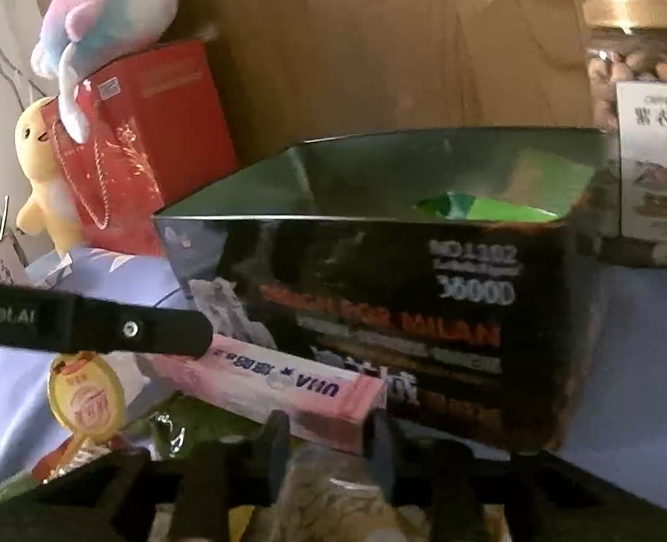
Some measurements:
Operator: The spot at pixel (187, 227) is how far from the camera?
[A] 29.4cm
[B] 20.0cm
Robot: [B]
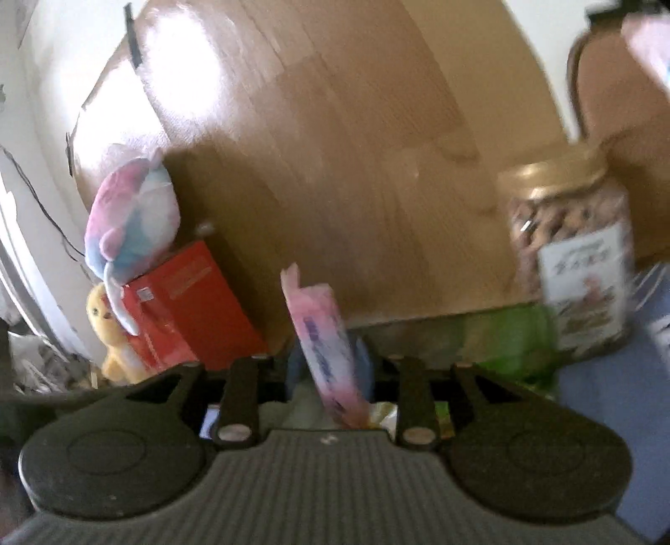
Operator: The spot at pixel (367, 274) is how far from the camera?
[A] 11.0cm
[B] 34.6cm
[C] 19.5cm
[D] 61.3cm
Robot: [B]
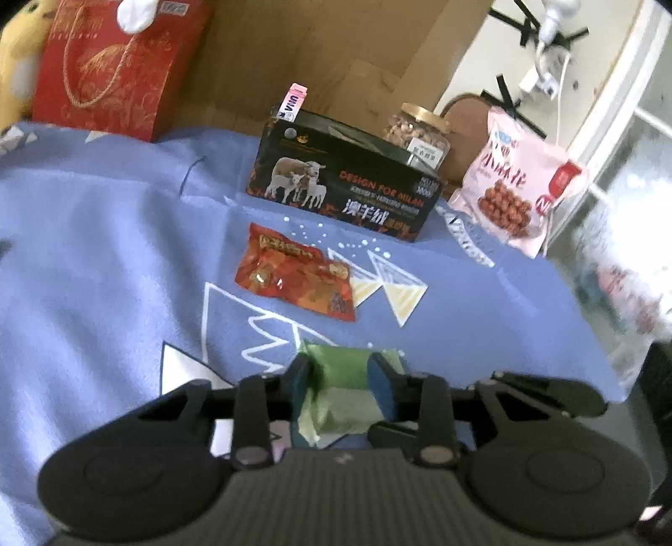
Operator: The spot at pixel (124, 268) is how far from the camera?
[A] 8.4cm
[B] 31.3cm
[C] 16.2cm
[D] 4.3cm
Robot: [C]
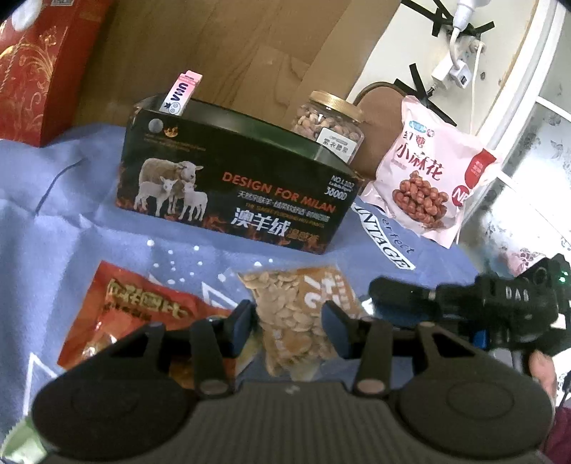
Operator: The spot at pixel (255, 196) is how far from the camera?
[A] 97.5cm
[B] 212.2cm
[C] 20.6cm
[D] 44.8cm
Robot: [C]
